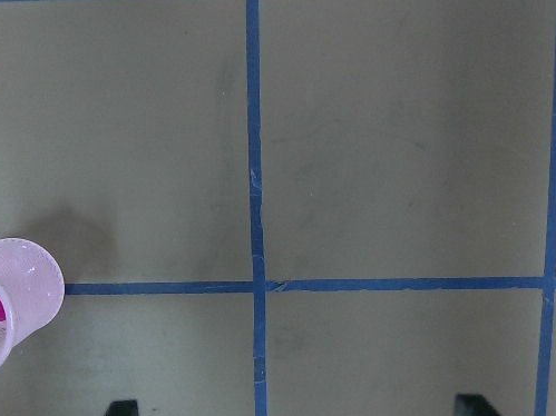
How far is point (31, 140) from me, looking through this camera? Round it.
=> From the viewpoint of this photo, point (31, 140) is 42 centimeters away.
Estimate how far from the lens point (377, 313) is. Round it.
=> From the lens, point (377, 313) is about 43 centimeters away.
Point (362, 69) — depth? Round it.
=> The range from the camera to point (362, 69) is 41 centimeters.
Report the depth value at point (59, 288). Round it.
=> Relative to the camera, point (59, 288) sits at a depth of 42 centimeters.
Checking: how far is point (146, 38) from my camera right now? Round it.
=> The camera sees point (146, 38) at a depth of 41 centimeters.
How far is point (179, 367) from where the picture was taken? Round it.
=> Point (179, 367) has a depth from the camera of 44 centimeters.
